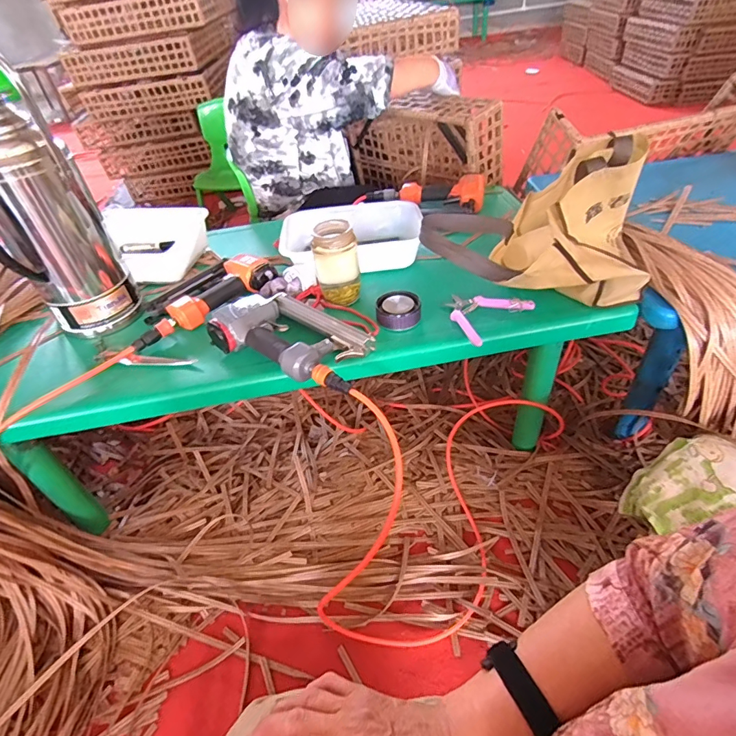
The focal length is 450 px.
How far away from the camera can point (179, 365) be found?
2.355 feet

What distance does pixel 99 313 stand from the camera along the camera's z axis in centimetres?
76.1

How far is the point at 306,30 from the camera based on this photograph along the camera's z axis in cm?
114.7

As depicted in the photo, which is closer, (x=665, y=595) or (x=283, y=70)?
(x=665, y=595)

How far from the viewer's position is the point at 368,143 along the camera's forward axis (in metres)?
1.52

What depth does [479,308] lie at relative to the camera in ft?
2.52

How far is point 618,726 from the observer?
0.26 m

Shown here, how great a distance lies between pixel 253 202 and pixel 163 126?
129.8cm

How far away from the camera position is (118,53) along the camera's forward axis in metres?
2.01

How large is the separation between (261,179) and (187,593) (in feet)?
3.52

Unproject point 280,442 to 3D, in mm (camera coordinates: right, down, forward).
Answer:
(-224, 191, 1139)

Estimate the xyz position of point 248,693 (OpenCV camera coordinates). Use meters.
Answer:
(-0.204, 0.554, 0.760)

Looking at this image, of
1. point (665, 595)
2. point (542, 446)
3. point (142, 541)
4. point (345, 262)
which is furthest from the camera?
point (542, 446)

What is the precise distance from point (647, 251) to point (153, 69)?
2263 mm

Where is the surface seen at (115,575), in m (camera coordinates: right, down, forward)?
(-0.485, 0.397, 0.854)

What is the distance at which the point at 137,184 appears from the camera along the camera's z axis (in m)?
2.36

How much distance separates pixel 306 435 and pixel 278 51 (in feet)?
3.07

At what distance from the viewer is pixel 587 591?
360mm

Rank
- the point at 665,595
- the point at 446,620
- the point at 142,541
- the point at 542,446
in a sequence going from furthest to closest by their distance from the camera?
1. the point at 542,446
2. the point at 142,541
3. the point at 446,620
4. the point at 665,595

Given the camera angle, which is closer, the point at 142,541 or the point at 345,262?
the point at 345,262

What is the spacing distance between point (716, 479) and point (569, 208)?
0.46m

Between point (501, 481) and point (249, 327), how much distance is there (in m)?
0.65

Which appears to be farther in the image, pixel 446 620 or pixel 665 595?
pixel 446 620
